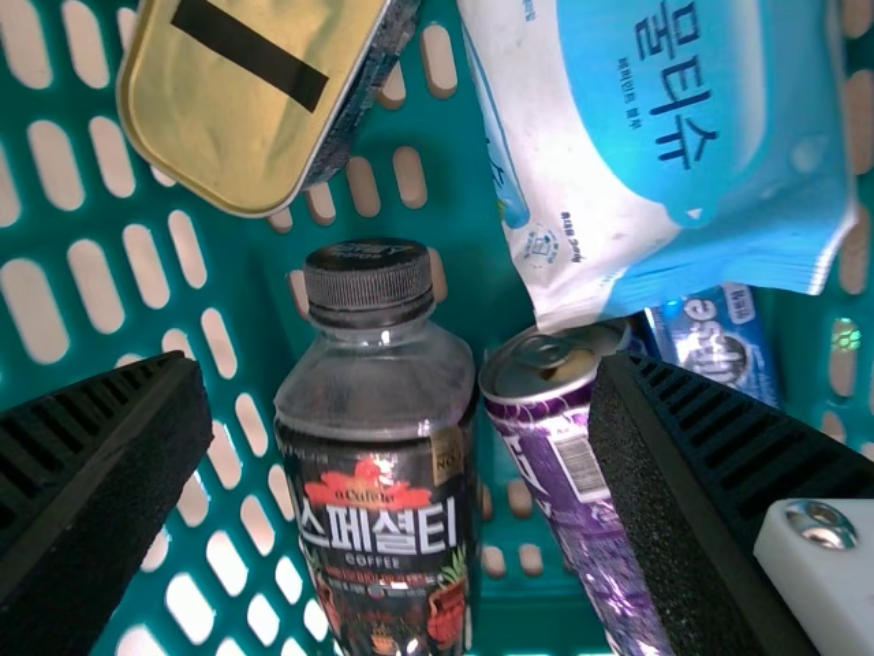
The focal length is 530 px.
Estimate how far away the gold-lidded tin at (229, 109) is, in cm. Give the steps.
Real size ≈ 6.8 cm
Edges: (119, 109), (366, 109)
Apparent size = 366 - 119 = 247 px
Distance from the camera = focal length · real size / apparent size = 530 · 6.8 / 247 = 14.6 cm
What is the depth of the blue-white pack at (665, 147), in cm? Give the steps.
Real size ≈ 8.7 cm
Edges: (492, 166), (843, 129)
Apparent size = √((843 - 492)² + (166 - 129)²) = 353 px
Distance from the camera = focal length · real size / apparent size = 530 · 8.7 / 353 = 13.1 cm
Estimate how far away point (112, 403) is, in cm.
9.4
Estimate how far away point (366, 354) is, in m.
0.163
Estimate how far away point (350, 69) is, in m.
0.136
